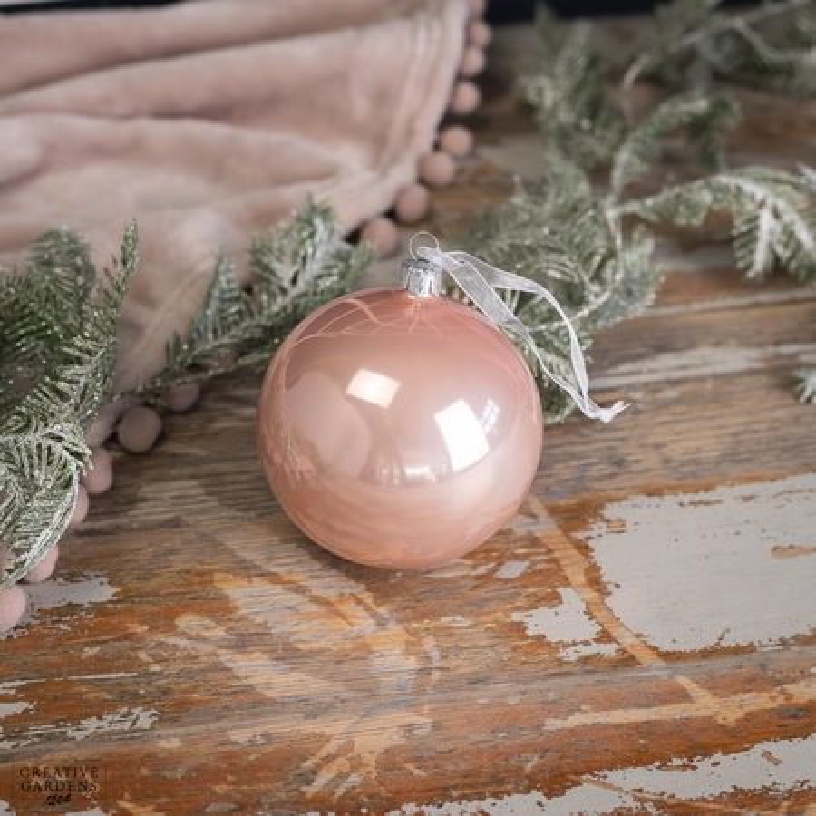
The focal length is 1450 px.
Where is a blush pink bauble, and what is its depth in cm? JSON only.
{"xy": [399, 425], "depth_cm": 50.0}
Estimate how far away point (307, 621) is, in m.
0.540
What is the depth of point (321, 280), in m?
0.621
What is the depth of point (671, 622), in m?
0.539
